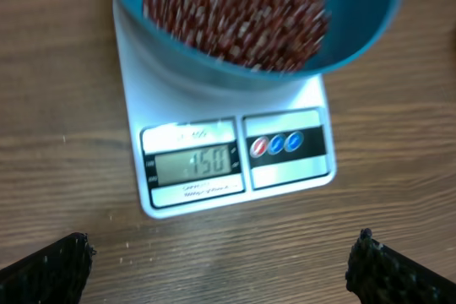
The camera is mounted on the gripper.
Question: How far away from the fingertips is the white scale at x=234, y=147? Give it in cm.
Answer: The white scale at x=234, y=147 is located 11.3 cm from the end effector's fingertips.

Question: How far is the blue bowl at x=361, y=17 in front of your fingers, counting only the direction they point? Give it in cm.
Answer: Ignoring sideways offset, the blue bowl at x=361, y=17 is ahead of the fingertips along the approach axis by 11.2 cm.

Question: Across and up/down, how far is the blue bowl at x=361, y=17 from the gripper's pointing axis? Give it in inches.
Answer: Aligning the claw with the blue bowl at x=361, y=17 in gripper coordinates takes 3.3 in right and 2.9 in up.

